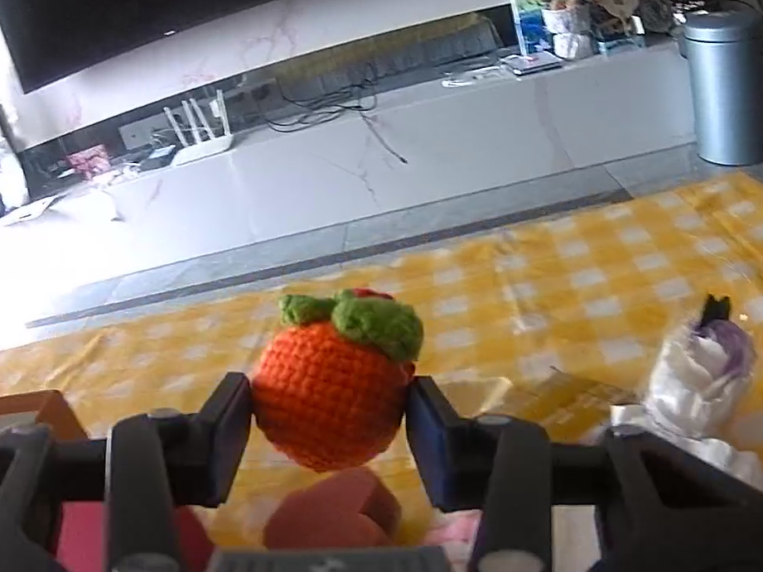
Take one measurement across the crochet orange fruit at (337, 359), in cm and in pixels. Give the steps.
Actual span: about 4.1 cm
Edges: (309, 468), (355, 291)
Apparent span = sqrt((355 - 309)^2 + (468 - 291)^2) = 183 px
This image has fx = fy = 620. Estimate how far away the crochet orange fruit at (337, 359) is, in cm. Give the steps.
Distance from the camera = focal length * actual span / apparent span = 620 * 4.1 / 183 = 13.9 cm
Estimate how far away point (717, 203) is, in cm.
52.3
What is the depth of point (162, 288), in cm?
174.7
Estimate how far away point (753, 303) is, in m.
0.383
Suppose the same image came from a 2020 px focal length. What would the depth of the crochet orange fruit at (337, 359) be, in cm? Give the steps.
Distance from the camera = focal length * actual span / apparent span = 2020 * 4.1 / 183 = 45.3 cm
